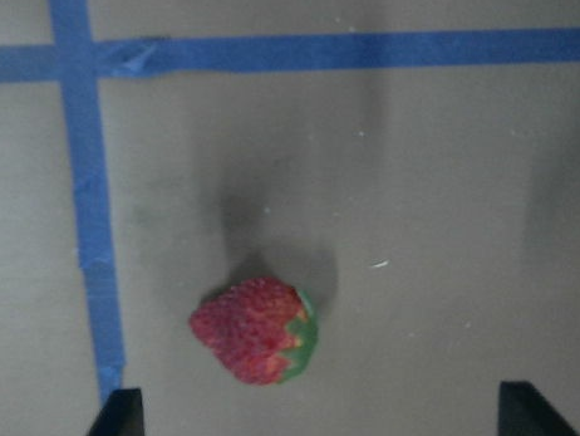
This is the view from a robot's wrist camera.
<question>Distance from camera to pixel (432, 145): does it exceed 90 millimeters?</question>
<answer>yes</answer>
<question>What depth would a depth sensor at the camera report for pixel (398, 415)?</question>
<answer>around 221 millimeters</answer>
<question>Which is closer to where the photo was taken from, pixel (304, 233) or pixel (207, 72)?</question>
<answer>pixel (207, 72)</answer>
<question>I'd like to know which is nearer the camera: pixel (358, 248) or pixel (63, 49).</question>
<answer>pixel (63, 49)</answer>
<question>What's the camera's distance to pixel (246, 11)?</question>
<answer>around 154 millimeters</answer>
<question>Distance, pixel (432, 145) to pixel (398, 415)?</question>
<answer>around 105 millimeters</answer>
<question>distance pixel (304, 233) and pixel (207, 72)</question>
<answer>around 59 millimeters</answer>
